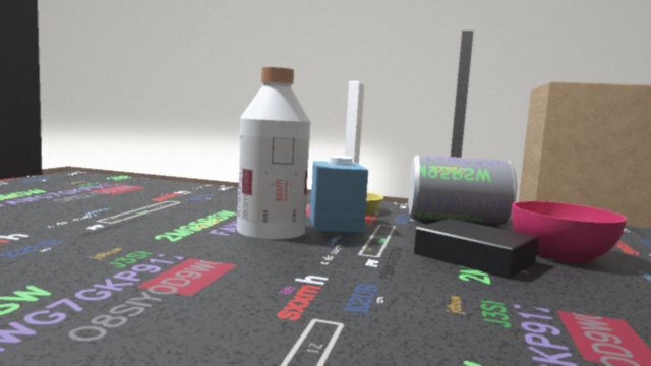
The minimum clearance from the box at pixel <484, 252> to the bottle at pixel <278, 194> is 108 millimetres.
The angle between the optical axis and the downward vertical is 82°.
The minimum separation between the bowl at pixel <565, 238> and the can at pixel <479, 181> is 39 millimetres.
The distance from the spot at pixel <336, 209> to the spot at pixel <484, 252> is 155 millimetres.
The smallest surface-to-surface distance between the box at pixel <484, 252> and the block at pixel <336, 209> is 74 millimetres.
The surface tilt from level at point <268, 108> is 57°.
